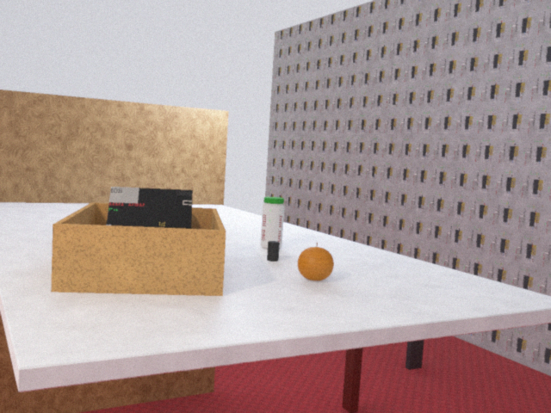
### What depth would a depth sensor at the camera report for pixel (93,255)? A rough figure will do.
Roughly 102 cm.

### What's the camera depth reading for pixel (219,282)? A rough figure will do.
Roughly 106 cm.

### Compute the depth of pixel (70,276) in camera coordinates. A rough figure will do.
Roughly 102 cm.

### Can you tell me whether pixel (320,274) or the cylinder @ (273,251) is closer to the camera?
Pixel (320,274).

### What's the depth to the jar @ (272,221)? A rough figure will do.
Roughly 159 cm.

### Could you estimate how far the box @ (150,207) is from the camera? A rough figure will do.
Roughly 117 cm.

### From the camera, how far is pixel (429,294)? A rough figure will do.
Roughly 118 cm.

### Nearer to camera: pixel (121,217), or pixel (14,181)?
Pixel (121,217).

